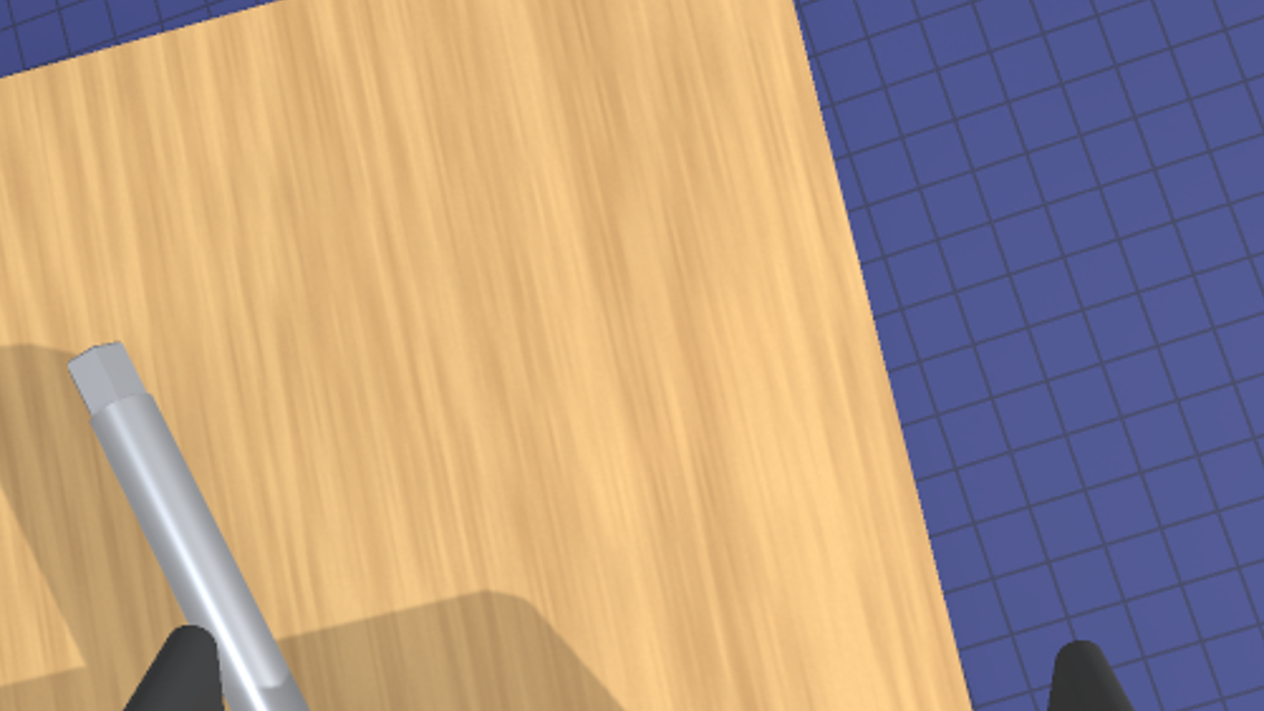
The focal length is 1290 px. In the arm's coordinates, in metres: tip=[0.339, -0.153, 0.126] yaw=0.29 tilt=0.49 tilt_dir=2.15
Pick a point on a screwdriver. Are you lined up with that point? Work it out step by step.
Screwdriver: pixel (203, 568)
Where the gripper would land: (680, 656)
Error right in the picture ≈ -0.072 m
Error up in the picture ≈ 0.012 m
Picture right, in the arm's axes = (cos(yaw), sin(yaw)) = (cos(0.29), sin(0.29)) = (0.958, 0.286)
Picture up, in the arm's axes = (-sin(yaw), cos(yaw)) = (-0.286, 0.958)
Move = error right * picture right + error up * picture up = -0.072 * (0.958, 0.286) + 0.012 * (-0.286, 0.958) = (-0.072, -0.009) m
Target = tip + move = (0.339, -0.153) + (-0.072, -0.009) = (0.267, -0.162) m
Length of the move = sqrt((-0.072)^2 + (-0.009)^2) = 0.073 m
Lined up (within 0.02 m)? 0.073 >= 0.02, so no
